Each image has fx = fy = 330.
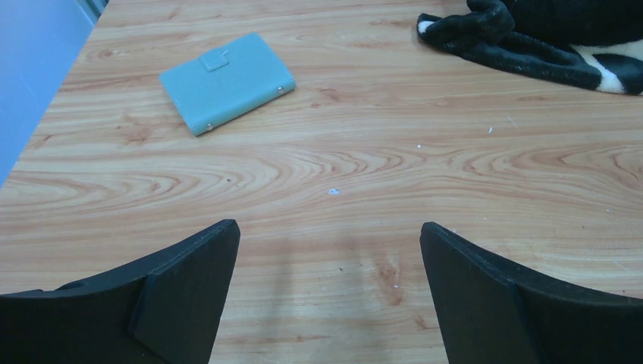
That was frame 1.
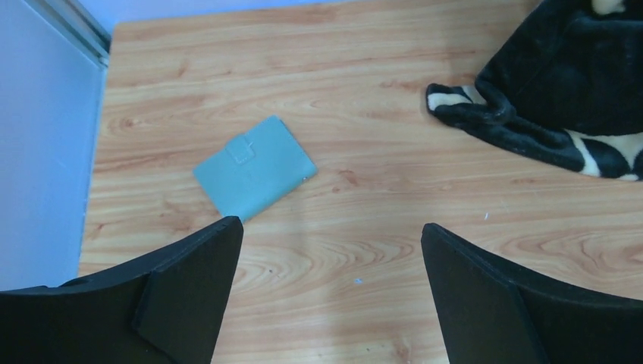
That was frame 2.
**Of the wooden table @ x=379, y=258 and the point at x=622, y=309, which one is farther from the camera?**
the wooden table @ x=379, y=258

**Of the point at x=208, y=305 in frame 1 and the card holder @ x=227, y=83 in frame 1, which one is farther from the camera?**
the card holder @ x=227, y=83 in frame 1

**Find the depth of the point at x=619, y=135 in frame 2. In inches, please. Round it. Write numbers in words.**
twelve inches

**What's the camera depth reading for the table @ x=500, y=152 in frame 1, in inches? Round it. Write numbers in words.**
ten inches

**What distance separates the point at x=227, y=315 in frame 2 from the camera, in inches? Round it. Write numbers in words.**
twelve inches

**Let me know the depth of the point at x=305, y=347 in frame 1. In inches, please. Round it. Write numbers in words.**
eight inches

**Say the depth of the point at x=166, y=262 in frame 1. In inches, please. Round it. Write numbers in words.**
four inches

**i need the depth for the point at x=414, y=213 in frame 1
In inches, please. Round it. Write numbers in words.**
nine inches

